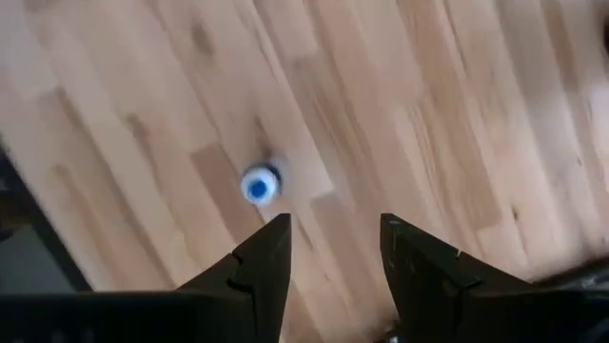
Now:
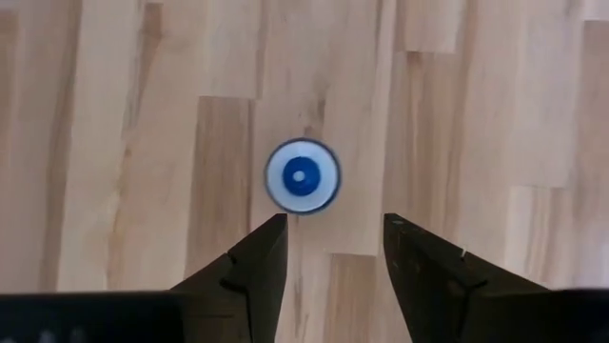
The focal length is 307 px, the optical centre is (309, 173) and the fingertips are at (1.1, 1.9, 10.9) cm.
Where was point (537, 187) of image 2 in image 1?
[408, 106]
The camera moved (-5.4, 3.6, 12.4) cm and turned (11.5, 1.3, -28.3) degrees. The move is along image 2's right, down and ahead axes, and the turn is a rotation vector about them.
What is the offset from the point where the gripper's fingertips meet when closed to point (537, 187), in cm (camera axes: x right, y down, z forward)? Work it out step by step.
Same point in image 1: (408, 106)
Lens distortion: small
Without the rotation = (408, 106) rotated by (-11.5, -1.3, 28.3) degrees = (405, 219)
Disparity in x = 405 - 537 = -132 px
Pixels from centre = 405 - 309 = 96 px
Depth = (focal length * move right - pixels from centre * move ahead) / disparity = (307 * (-5.4) - 96 * 12.4) / (-132) = (-1657.8 - 1190.4) / (-132) = -2848.2 / (-132) = 21.6 cm
Right of the camera: about 16.2 cm
Down from the camera: about 1.0 cm
From the fingertips = (right, down, depth) - fingertips = (16.2, 1.0, 21.6) - (1.1, 1.9, 10.9) = (15.1, -0.9, 10.7) cm
Between the fingers? no
